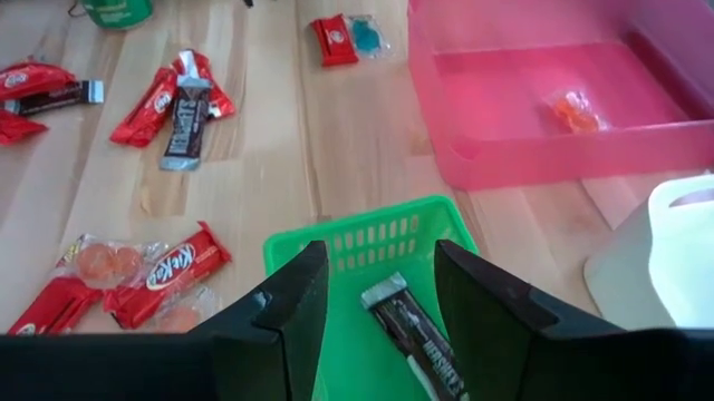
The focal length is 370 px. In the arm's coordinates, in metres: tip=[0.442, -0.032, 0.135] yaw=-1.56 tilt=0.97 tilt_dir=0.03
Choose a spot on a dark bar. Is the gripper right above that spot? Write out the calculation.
Dark bar: pixel (412, 332)
Where the gripper would land: (378, 357)
Error right in the picture: about 0.020 m
Error up in the picture: about 0.013 m
Picture right, in the arm's axes = (cos(yaw), sin(yaw)) = (cos(-1.56), sin(-1.56)) = (0.011, -1.000)
Picture up, in the arm's axes = (-sin(yaw), cos(yaw)) = (1.000, 0.011)
Move = error right * picture right + error up * picture up = 0.020 * (0.011, -1.000) + 0.013 * (1.000, 0.011) = (0.013, -0.020) m
Goal = tip + move = (0.442, -0.032) + (0.013, -0.020) = (0.455, -0.052) m
Distance to move = sqrt(0.013^2 + (-0.020)^2) = 0.024 m
Lined up (within 0.02 m)? 0.024 >= 0.02, so no
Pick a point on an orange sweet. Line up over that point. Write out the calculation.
Orange sweet: pixel (571, 108)
Where the gripper would land: (378, 357)
Error right in the picture: about 0.175 m
Error up in the picture: about 0.202 m
Picture right, in the arm's axes = (cos(yaw), sin(yaw)) = (cos(-1.56), sin(-1.56)) = (0.011, -1.000)
Picture up, in the arm's axes = (-sin(yaw), cos(yaw)) = (1.000, 0.011)
Move = error right * picture right + error up * picture up = 0.175 * (0.011, -1.000) + 0.202 * (1.000, 0.011) = (0.204, -0.173) m
Goal = tip + move = (0.442, -0.032) + (0.204, -0.173) = (0.646, -0.205) m
Distance to move = sqrt(0.204^2 + (-0.173)^2) = 0.267 m
Already lined up (within 0.02 m)? 0.267 >= 0.02, so no
